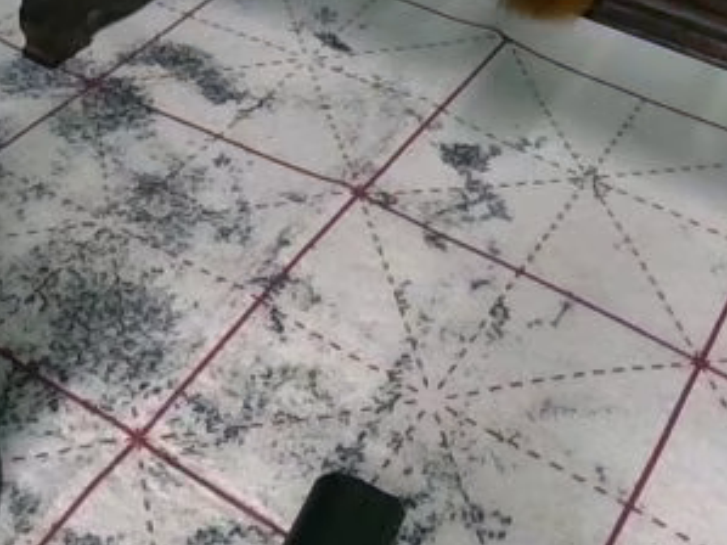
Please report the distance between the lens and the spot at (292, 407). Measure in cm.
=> 22.6 cm.
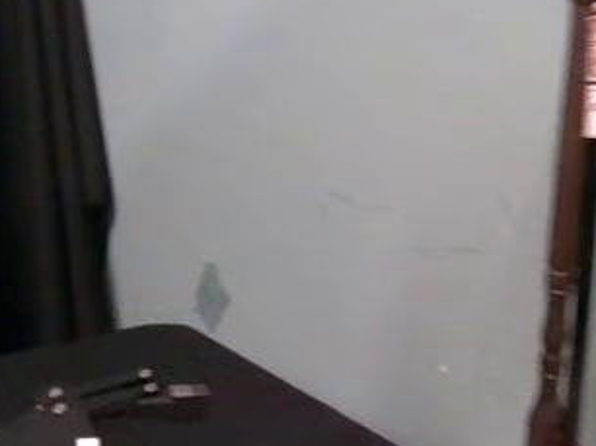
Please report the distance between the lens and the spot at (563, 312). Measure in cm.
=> 32.0 cm.
